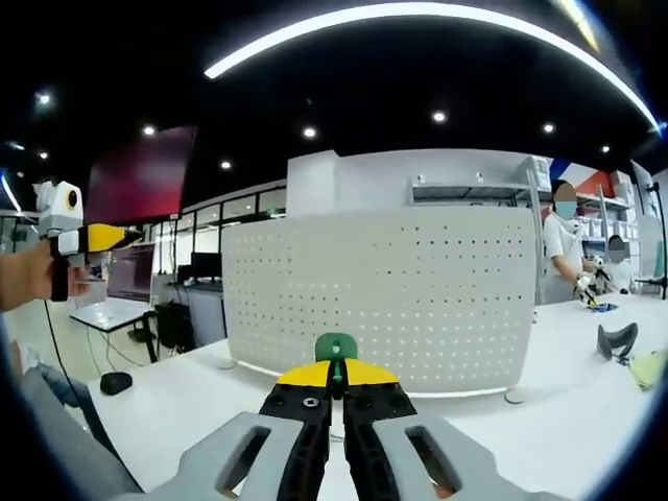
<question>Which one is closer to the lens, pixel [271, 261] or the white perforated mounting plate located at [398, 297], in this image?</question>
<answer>The white perforated mounting plate located at [398, 297]</answer>
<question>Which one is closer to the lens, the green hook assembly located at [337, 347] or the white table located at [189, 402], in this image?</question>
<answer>The green hook assembly</answer>
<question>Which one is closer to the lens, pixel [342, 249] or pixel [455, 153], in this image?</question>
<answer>Pixel [342, 249]</answer>
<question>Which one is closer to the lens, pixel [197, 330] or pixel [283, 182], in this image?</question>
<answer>Pixel [197, 330]</answer>
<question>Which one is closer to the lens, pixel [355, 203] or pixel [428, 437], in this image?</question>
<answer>Pixel [428, 437]</answer>
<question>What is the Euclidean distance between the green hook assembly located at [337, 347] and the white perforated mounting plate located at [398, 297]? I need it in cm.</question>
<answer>27.7cm</answer>
